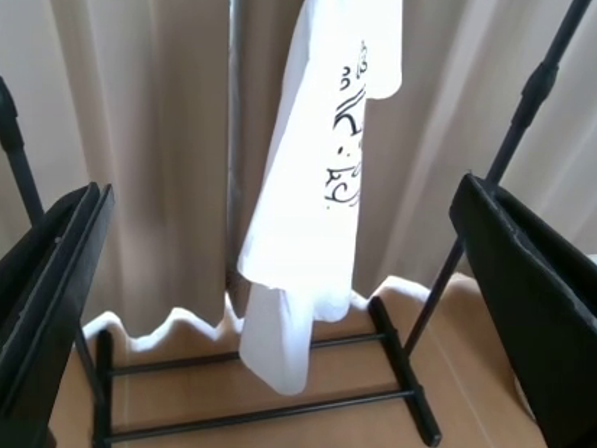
- Which is closer to where the photo was taken from, the surface at (159,220) or the surface at (185,94)?
= surface at (185,94)
- Could you estimate how far the surface at (304,418) is from the camera (centimeters)? Just the number.
= 116.0
- Distance of the surface at (135,5) from the lens (centimeters)? Just the number.
= 67.1
